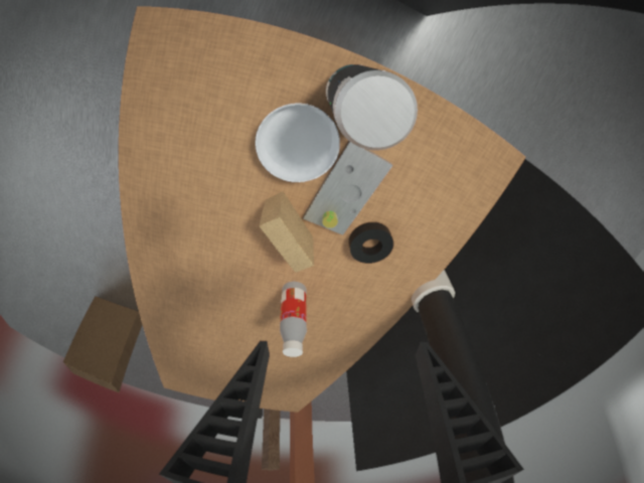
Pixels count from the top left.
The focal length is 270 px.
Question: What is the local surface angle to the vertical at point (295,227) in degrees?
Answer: 0

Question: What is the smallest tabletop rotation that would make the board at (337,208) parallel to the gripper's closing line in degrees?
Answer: 62

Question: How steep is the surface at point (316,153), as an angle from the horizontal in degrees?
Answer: 0

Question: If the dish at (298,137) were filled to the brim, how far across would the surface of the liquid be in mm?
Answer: 96

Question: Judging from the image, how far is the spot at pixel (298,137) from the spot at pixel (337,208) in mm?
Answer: 114

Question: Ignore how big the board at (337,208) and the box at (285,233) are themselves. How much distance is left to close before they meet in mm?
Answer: 5

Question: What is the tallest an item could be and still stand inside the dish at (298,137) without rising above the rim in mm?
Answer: 17

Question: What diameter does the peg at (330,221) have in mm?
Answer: 21

